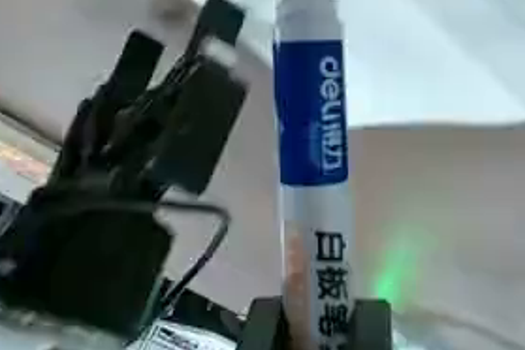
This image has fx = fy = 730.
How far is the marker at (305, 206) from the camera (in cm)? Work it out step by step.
Physical size ≈ 1.4 cm
Edge pixels: (280, 207), (350, 205)
Size in pixels = √((350 − 280)² + (207 − 205)²) = 70 px
Distance = focal length × physical size / size in pixels = 730 × 1.4 / 70 = 14.6 cm
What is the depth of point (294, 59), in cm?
14.0
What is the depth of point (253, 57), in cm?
42.8
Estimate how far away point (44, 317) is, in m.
0.305
